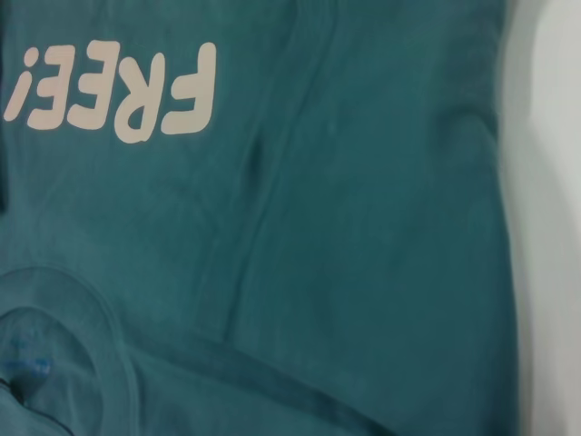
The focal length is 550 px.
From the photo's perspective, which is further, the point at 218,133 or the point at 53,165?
the point at 53,165

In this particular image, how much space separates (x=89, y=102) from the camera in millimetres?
334

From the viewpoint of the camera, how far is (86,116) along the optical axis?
33.2 centimetres

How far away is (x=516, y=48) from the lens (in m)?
0.214

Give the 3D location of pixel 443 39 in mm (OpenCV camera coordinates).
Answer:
(59, -72, 221)

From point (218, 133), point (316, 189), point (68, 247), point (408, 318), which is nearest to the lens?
point (408, 318)

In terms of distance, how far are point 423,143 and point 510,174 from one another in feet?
0.113

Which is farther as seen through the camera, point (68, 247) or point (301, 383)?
point (68, 247)

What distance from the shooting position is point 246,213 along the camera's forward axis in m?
0.259

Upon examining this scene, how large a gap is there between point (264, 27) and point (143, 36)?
0.085 metres

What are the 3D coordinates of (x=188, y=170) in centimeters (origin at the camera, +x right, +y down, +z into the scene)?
(-5.5, -2.6, 28.3)

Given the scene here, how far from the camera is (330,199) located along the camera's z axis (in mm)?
237

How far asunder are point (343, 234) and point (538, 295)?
0.252 feet

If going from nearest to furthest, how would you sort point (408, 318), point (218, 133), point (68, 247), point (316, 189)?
point (408, 318) < point (316, 189) < point (218, 133) < point (68, 247)

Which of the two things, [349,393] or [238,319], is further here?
[238,319]

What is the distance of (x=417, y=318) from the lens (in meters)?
0.207

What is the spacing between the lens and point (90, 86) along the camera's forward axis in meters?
0.335

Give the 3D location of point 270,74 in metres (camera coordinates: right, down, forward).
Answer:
(-0.013, -0.071, 0.268)

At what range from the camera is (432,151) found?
0.708 ft

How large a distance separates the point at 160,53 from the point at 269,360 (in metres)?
0.183

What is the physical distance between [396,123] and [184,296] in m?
0.129

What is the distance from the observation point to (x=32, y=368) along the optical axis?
313mm

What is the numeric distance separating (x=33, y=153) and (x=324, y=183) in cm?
21.1
